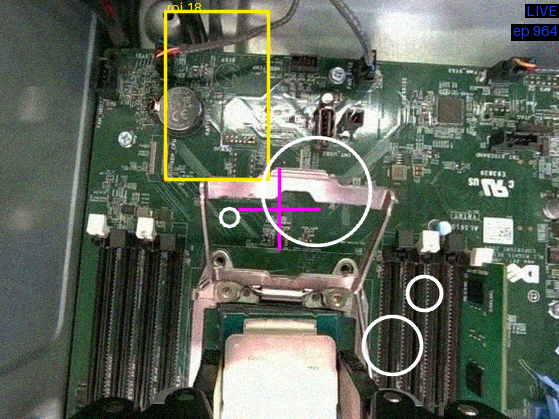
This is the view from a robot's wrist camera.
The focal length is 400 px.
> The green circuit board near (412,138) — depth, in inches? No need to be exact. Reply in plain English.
About 7 in from the camera.
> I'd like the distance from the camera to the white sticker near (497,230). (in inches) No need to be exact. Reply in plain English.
The depth is 7 in.
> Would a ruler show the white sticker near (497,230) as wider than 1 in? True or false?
False.
